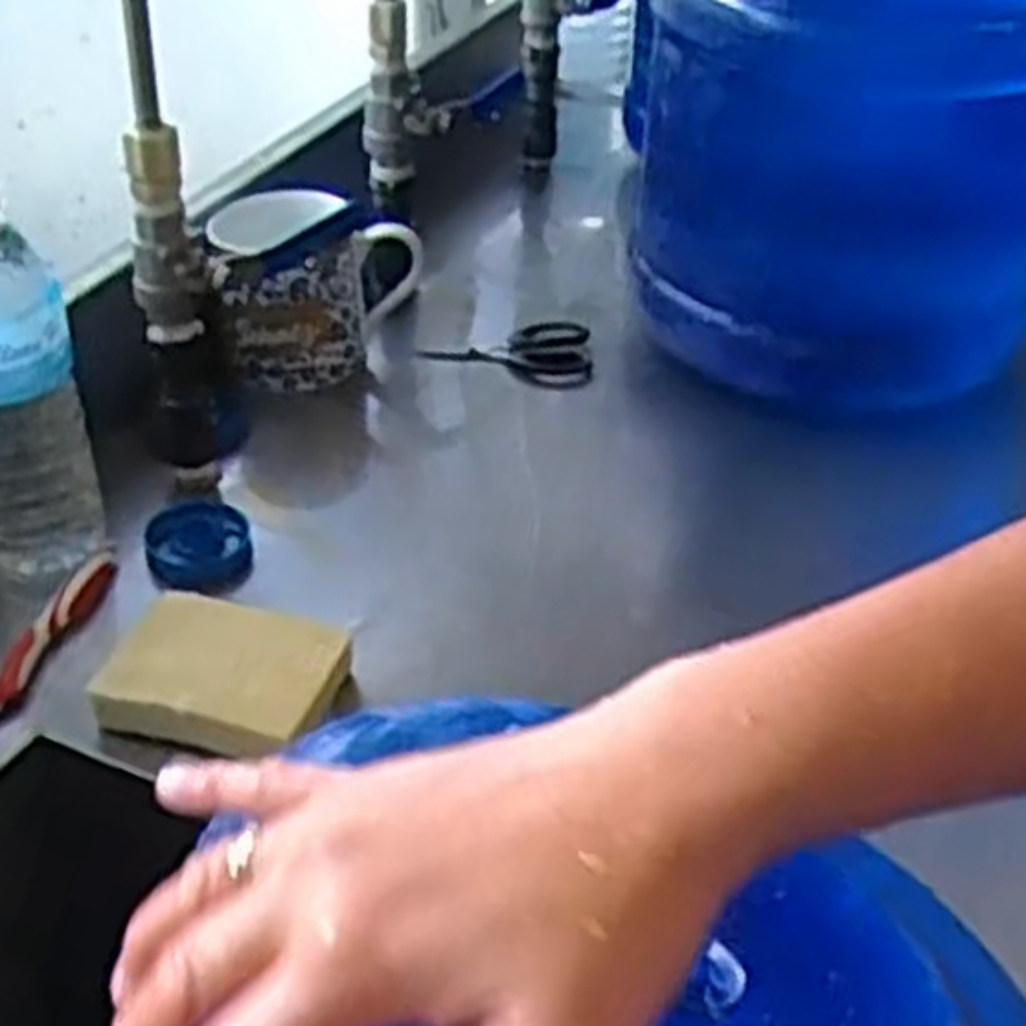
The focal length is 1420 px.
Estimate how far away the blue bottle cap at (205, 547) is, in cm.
75.9
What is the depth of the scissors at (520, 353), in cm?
90.3
